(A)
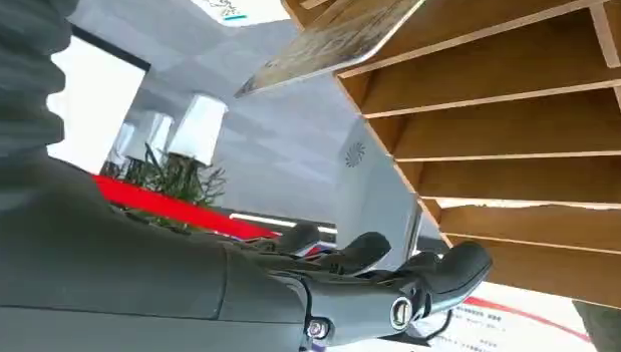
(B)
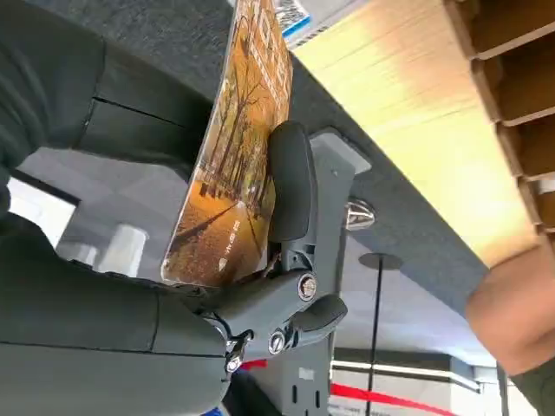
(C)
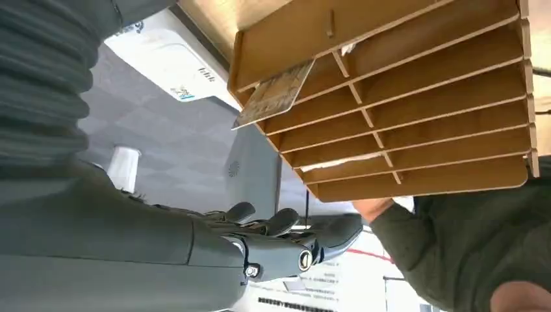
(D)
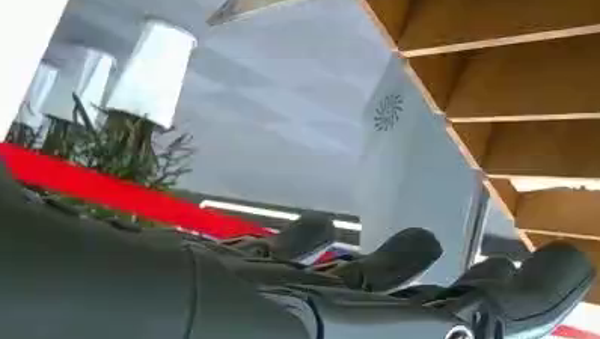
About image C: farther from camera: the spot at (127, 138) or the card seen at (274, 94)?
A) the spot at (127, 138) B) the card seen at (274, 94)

A) the spot at (127, 138)

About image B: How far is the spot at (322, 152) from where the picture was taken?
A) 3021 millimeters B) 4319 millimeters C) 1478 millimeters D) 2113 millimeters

C) 1478 millimeters

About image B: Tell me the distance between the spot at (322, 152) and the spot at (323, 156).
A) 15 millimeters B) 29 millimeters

A) 15 millimeters

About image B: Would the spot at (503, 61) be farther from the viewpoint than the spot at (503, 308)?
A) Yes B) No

B) No

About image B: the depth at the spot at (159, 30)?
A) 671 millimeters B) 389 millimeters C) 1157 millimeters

C) 1157 millimeters

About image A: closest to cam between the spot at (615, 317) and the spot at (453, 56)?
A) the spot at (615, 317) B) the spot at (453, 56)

B) the spot at (453, 56)

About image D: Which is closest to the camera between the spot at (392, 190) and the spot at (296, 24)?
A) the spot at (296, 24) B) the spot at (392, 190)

B) the spot at (392, 190)

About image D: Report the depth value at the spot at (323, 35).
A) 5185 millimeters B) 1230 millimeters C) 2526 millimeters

C) 2526 millimeters

